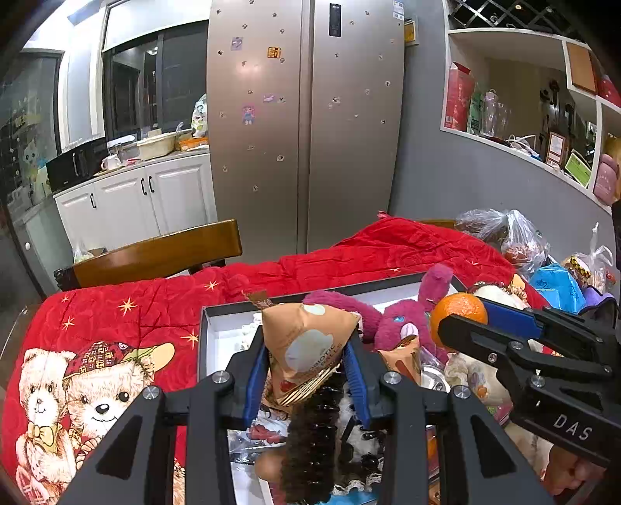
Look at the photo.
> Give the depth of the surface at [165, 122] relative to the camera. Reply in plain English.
It's about 1.331 m away.
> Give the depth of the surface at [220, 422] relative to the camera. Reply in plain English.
It's about 0.059 m away.
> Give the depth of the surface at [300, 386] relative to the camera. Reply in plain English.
It's about 0.100 m away.
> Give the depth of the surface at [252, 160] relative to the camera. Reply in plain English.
It's about 0.942 m away.
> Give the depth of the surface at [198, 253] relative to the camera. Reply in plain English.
It's about 0.436 m away.
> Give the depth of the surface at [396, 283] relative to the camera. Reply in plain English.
It's about 0.276 m away.
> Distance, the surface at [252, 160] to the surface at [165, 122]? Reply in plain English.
The distance is about 1.112 m.
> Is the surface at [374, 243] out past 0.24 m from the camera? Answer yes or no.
Yes.
